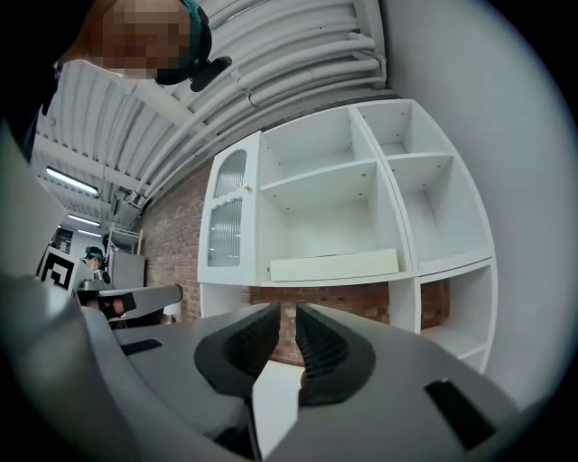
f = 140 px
- The flat cream slab at pixel [334, 264] — how wide is it in reality?
- About 5.8 cm.
- Report the depth value at the flat cream slab at pixel [334, 264].
- About 31.6 cm.
